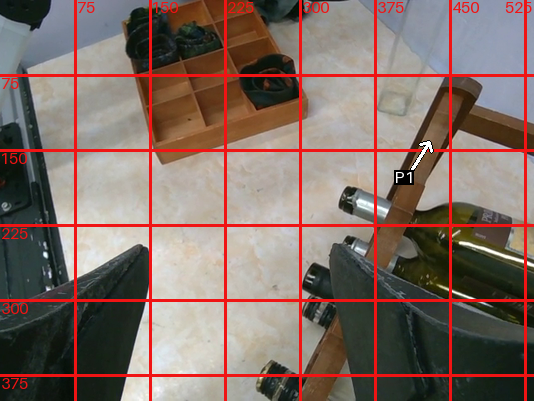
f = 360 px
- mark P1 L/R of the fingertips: right
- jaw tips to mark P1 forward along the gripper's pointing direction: 14 cm
